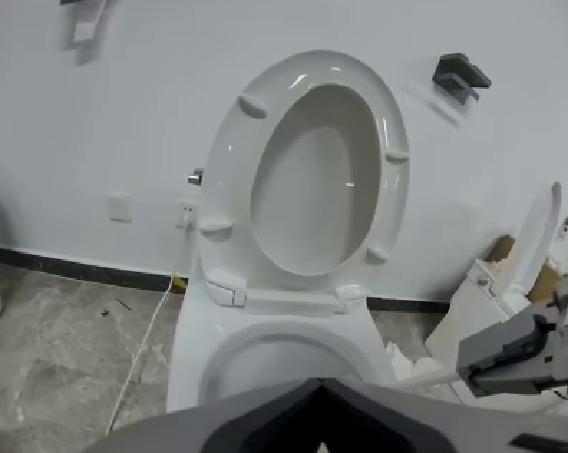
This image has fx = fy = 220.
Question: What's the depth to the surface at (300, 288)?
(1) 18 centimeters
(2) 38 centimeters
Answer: 2

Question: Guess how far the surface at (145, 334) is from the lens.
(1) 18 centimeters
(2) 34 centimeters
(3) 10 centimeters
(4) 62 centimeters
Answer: 4

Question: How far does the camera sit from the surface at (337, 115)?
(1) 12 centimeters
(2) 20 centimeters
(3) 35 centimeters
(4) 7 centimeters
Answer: 3

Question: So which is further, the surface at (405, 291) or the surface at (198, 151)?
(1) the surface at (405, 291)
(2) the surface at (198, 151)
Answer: 1

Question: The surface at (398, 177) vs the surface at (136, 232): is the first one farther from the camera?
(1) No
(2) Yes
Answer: 1

